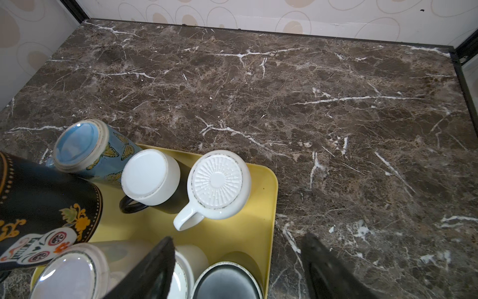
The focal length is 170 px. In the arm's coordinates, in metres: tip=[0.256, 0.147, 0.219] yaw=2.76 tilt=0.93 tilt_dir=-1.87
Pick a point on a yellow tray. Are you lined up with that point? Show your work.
Yellow tray: at (244, 233)
Spot straight below the gripper: (250, 237)
Error right in the picture ≈ -0.009 m
Error up in the picture ≈ 0.007 m
Picture right, in the arm's axes = (cos(yaw), sin(yaw)) = (cos(2.76), sin(2.76)) = (-0.928, 0.372)
Picture up, in the arm's axes = (-sin(yaw), cos(yaw)) = (-0.372, -0.928)
Move = error right × picture right + error up × picture up = -0.009 × (-0.928, 0.372) + 0.007 × (-0.372, -0.928) = (0.006, -0.010) m
New position = tip + move = (0.256, 0.147) + (0.006, -0.010) = (0.262, 0.137) m
Length of the move = √(0.006² + (-0.010)²) = 0.012 m
Lined up (within 0.02 m)? 0.012 < 0.02, so yes
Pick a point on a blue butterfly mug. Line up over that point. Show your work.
Blue butterfly mug: at (93, 152)
Spot straight below the gripper: (250, 237)
Error right in the picture ≈ -0.212 m
Error up in the picture ≈ 0.105 m
Picture right, in the arm's axes = (cos(yaw), sin(yaw)) = (cos(2.76), sin(2.76)) = (-0.928, 0.372)
Picture up, in the arm's axes = (-sin(yaw), cos(yaw)) = (-0.372, -0.928)
Move = error right × picture right + error up × picture up = -0.212 × (-0.928, 0.372) + 0.105 × (-0.372, -0.928) = (0.158, -0.176) m
New position = tip + move = (0.256, 0.147) + (0.158, -0.176) = (0.414, -0.029) m
Length of the move = √(0.158² + (-0.176)²) = 0.237 m
Lined up already (within 0.02 m)? 0.237 ≥ 0.02, so no
